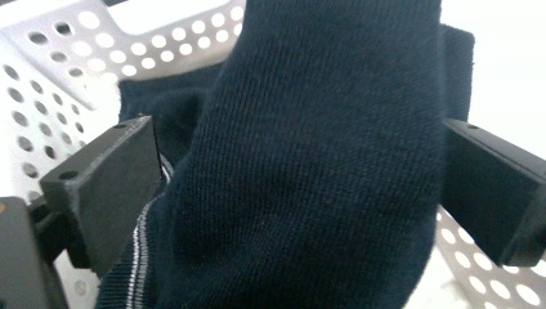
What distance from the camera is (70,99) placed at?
7.65 inches

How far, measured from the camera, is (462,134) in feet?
0.247

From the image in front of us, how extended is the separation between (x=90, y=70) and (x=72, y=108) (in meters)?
0.030

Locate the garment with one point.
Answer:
(322,168)

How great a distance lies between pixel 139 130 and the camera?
8.0cm

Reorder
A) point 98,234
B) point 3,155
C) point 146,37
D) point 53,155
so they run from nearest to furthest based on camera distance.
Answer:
point 98,234
point 3,155
point 53,155
point 146,37

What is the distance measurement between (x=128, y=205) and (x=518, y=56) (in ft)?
1.019

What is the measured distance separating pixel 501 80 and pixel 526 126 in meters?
0.042

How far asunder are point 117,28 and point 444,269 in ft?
0.858

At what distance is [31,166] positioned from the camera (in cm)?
13.7

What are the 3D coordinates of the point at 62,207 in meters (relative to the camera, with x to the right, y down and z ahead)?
(-0.043, 0.011, 0.057)

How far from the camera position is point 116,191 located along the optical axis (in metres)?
0.070

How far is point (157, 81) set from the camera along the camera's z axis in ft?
0.702

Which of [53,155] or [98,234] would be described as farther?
[53,155]

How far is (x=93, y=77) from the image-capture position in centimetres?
19.5

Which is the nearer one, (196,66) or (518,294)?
(518,294)

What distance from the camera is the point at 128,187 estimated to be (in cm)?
7.6

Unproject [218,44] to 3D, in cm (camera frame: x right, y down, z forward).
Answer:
(-4.3, -8.6, 21.7)
